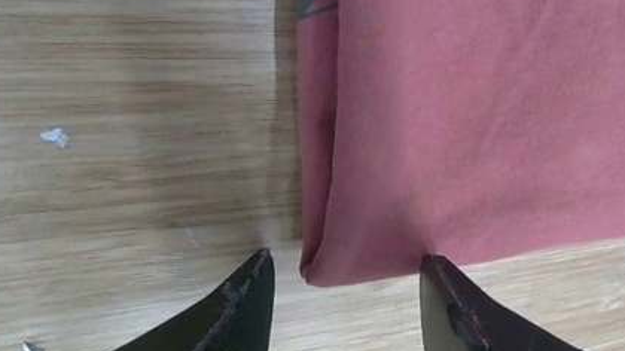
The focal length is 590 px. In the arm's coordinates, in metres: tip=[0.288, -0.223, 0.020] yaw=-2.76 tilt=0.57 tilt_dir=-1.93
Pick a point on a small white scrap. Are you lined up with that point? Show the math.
Small white scrap: pixel (55, 134)
Going straight down, the gripper lands at: (348, 263)
Error right in the picture ≈ -0.060 m
Error up in the picture ≈ 0.041 m
Picture right, in the arm's axes = (cos(yaw), sin(yaw)) = (cos(-2.76), sin(-2.76)) = (-0.928, -0.372)
Picture up, in the arm's axes = (-sin(yaw), cos(yaw)) = (0.372, -0.928)
Move = error right × picture right + error up × picture up = -0.060 × (-0.928, -0.372) + 0.041 × (0.372, -0.928) = (0.071, -0.016) m
Target = tip + move = (0.288, -0.223) + (0.071, -0.016) = (0.359, -0.239) m
Length of the move = √(0.071² + (-0.016)²) = 0.073 m
Lined up (within 0.02 m)? 0.073 ≥ 0.02, so no
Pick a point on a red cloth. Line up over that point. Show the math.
Red cloth: pixel (578, 42)
Going straight down, the gripper lands at: (348, 263)
Error right in the picture ≈ 0.062 m
Error up in the picture ≈ 0.052 m
Picture right, in the arm's axes = (cos(yaw), sin(yaw)) = (cos(-2.76), sin(-2.76)) = (-0.928, -0.372)
Picture up, in the arm's axes = (-sin(yaw), cos(yaw)) = (0.372, -0.928)
Move = error right × picture right + error up × picture up = 0.062 × (-0.928, -0.372) + 0.052 × (0.372, -0.928) = (-0.038, -0.071) m
Target = tip + move = (0.288, -0.223) + (-0.038, -0.071) = (0.250, -0.294) m
Length of the move = √((-0.038)² + (-0.071)²) = 0.081 m
Already lined up (within 0.02 m)? 0.081 ≥ 0.02, so no
